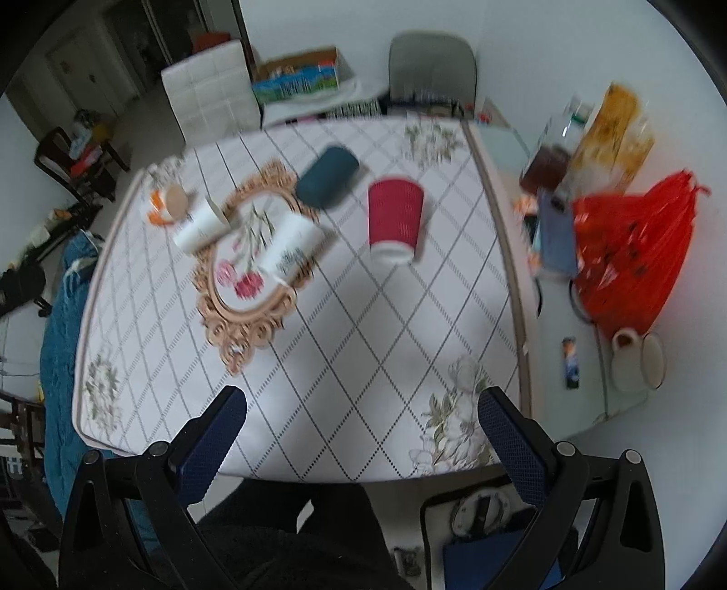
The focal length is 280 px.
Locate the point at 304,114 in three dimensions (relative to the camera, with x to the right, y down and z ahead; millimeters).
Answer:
(-235, -767, 882)

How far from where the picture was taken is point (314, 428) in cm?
32.6

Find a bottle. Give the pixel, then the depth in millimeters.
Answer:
(547, 164), 371 millimeters

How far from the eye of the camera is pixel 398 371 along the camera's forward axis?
349 millimetres

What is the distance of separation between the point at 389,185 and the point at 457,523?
1108 mm

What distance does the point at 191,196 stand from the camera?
18.19 inches

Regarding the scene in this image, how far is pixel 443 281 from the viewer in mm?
388

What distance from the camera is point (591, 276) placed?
339 mm

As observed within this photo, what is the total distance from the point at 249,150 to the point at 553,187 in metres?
0.630

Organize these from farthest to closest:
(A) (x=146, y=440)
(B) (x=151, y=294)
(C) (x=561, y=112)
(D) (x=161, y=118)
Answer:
1. (D) (x=161, y=118)
2. (C) (x=561, y=112)
3. (B) (x=151, y=294)
4. (A) (x=146, y=440)

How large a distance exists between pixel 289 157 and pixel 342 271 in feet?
0.937

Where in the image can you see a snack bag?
(613, 132)

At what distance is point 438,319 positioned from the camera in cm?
37.1

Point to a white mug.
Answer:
(629, 361)

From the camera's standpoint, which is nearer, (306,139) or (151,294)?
(151,294)

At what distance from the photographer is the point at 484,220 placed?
16.70 inches

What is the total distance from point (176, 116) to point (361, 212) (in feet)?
3.883

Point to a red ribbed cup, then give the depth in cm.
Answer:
(394, 223), 34.7 cm

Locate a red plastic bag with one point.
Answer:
(635, 254)

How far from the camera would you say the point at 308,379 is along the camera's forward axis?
1.138 feet

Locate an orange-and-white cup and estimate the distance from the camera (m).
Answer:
(166, 203), 0.393 m

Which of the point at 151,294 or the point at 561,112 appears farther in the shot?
the point at 561,112

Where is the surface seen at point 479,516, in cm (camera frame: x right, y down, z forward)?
(43.8, 79.0, 76.6)
